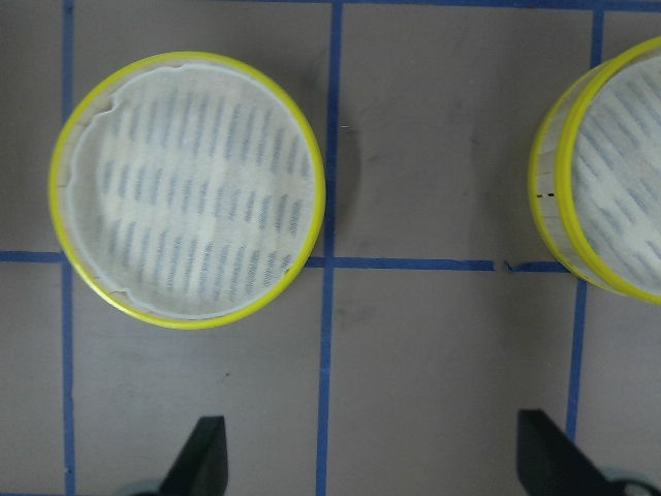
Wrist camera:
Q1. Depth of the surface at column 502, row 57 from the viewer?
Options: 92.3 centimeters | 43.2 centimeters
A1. 43.2 centimeters

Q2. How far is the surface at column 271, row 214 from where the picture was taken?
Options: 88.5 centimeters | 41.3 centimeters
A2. 41.3 centimeters

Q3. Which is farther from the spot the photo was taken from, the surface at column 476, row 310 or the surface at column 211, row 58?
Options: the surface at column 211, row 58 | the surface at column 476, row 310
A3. the surface at column 476, row 310

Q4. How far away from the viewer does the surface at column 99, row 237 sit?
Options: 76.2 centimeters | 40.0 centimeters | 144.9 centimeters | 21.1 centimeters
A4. 40.0 centimeters

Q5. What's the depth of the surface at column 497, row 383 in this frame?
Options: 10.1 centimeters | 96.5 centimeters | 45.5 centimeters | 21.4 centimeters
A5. 45.5 centimeters

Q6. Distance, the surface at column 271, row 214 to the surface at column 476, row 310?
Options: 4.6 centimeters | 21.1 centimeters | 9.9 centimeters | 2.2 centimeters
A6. 21.1 centimeters

